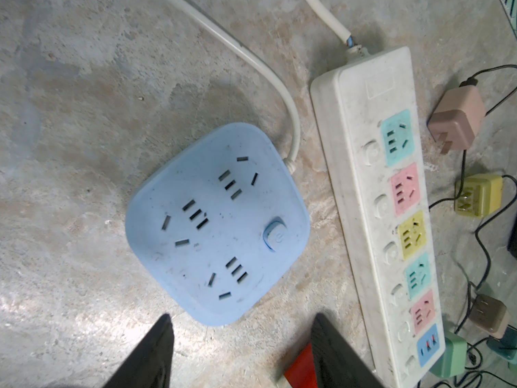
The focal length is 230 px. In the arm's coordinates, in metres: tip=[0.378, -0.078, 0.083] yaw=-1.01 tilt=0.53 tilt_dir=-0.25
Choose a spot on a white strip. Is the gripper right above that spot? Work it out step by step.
White strip: at (380, 212)
Going straight down, the gripper lands at: (213, 276)
Error right in the picture ≈ 0.139 m
Error up in the picture ≈ 0.025 m
Picture right, in the arm's axes = (cos(yaw), sin(yaw)) = (cos(-1.01), sin(-1.01)) = (0.532, -0.847)
Picture up, in the arm's axes = (-sin(yaw), cos(yaw)) = (0.847, 0.532)
Move = error right * picture right + error up * picture up = 0.139 * (0.532, -0.847) + 0.025 * (0.847, 0.532) = (0.095, -0.104) m
Target = tip + move = (0.378, -0.078) + (0.095, -0.104) = (0.473, -0.182) m
Distance to move = sqrt(0.095^2 + (-0.104)^2) = 0.141 m
Lined up (within 0.02 m)? 0.141 >= 0.02, so no
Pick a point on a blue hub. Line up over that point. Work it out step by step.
Blue hub: at (216, 226)
Going straight down, the gripper lands at: (213, 276)
Error right in the picture ≈ 0.002 m
Error up in the picture ≈ 0.027 m
Picture right, in the arm's axes = (cos(yaw), sin(yaw)) = (cos(-1.01), sin(-1.01)) = (0.532, -0.847)
Picture up, in the arm's axes = (-sin(yaw), cos(yaw)) = (0.847, 0.532)
Move = error right * picture right + error up * picture up = 0.002 * (0.532, -0.847) + 0.027 * (0.847, 0.532) = (0.024, 0.013) m
Target = tip + move = (0.378, -0.078) + (0.024, 0.013) = (0.402, -0.065) m
Distance to move = sqrt(0.024^2 + 0.013^2) = 0.027 m
Lined up to begin with (within 0.02 m)? 0.027 >= 0.02, so no
